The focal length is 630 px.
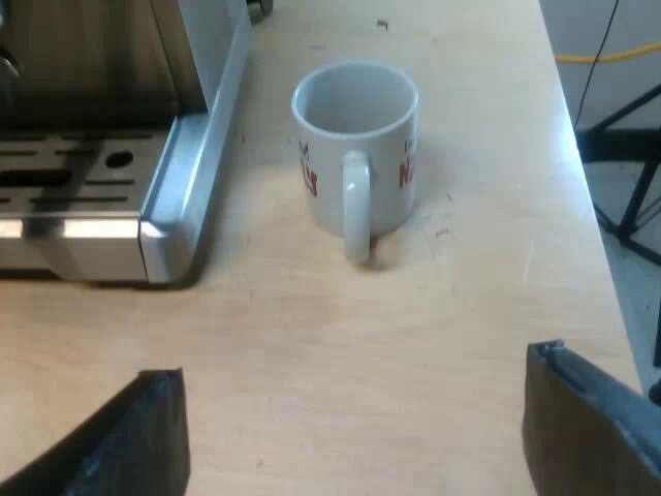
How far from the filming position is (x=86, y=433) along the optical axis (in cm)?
8.4

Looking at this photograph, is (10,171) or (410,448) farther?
(10,171)

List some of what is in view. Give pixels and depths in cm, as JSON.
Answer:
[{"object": "mug", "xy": [356, 155], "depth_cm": 38.2}]

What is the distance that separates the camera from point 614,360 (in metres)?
0.37

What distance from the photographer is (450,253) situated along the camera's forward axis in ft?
1.43

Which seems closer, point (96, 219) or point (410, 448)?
point (410, 448)

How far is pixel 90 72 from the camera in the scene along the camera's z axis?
45.7 cm

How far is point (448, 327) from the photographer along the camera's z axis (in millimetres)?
396

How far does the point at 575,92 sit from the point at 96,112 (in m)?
1.06

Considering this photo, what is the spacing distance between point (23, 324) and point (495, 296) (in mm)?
310

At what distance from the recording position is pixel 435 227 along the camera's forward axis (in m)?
0.45

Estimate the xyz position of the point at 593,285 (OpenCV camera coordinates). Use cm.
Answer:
(16.4, 1.7, 41.0)

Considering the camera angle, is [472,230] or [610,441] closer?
[610,441]

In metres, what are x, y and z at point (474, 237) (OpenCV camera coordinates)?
(0.094, -0.016, 0.443)

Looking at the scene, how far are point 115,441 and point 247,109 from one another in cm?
50.2

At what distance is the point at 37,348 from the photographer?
0.41 metres

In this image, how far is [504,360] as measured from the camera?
1.242ft

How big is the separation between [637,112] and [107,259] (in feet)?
4.43
